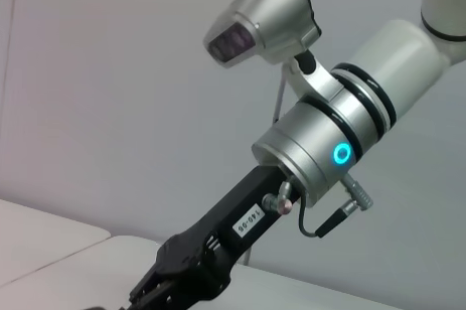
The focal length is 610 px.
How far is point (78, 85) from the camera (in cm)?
82.1
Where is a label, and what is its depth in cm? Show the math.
Location: (253, 216)
Endpoints: (236, 232), (260, 208)
Apparent span = sqrt((260 - 236)^2 + (232 - 208)^2) = 34 px
Actual span: about 2.3 cm
Depth = focal length * actual span / apparent span = 610 * 2.3 / 34 = 41.3 cm
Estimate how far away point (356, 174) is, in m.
0.782
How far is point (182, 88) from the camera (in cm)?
79.6
